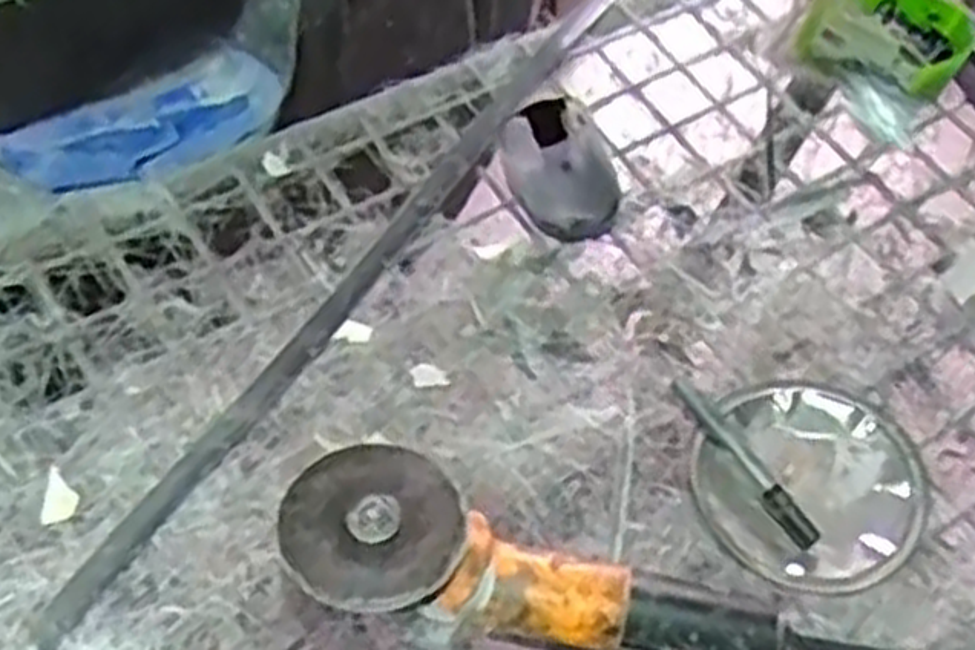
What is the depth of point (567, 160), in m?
0.844
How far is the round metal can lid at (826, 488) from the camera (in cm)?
76.9
